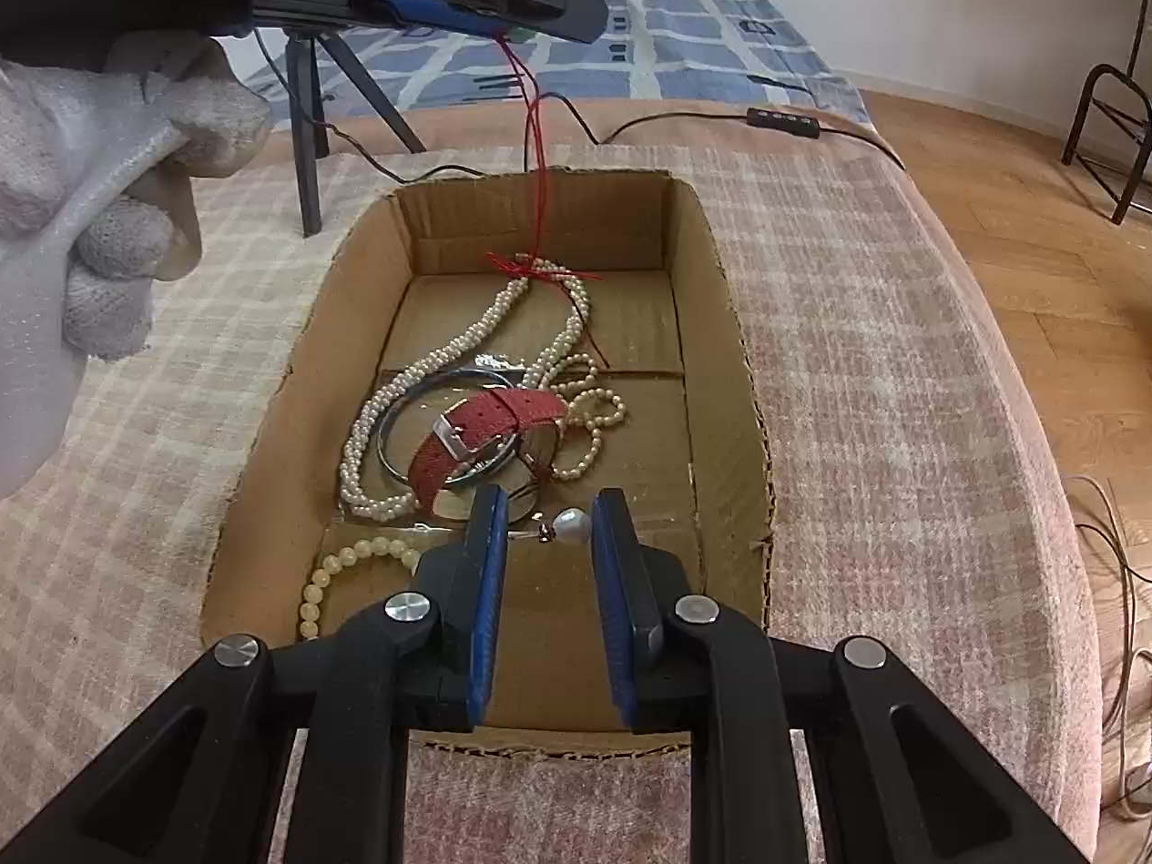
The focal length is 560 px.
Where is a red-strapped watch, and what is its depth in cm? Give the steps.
Location: (472, 429)
Opposite edges: (408, 479), (548, 390)
Apparent span = sqrt((548 - 408)**2 + (479 - 390)**2) = 166 px
Real span ~ 6.1 cm
Depth = focal length * real span / apparent span = 560 * 6.1 / 166 = 20.6 cm
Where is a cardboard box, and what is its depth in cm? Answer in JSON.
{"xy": [411, 277], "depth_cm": 33.1}
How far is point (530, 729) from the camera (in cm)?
16.4
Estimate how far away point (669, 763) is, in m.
0.15
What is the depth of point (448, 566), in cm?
8.9
